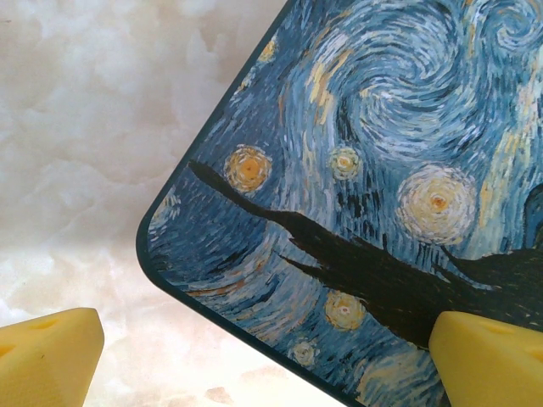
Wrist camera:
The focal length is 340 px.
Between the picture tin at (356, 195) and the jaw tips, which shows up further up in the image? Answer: The picture tin at (356, 195)
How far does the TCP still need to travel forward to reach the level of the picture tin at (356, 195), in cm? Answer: 1.5 cm
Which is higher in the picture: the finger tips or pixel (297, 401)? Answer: The finger tips
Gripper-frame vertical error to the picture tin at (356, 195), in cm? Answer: 3.4 cm up
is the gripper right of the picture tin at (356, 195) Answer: No
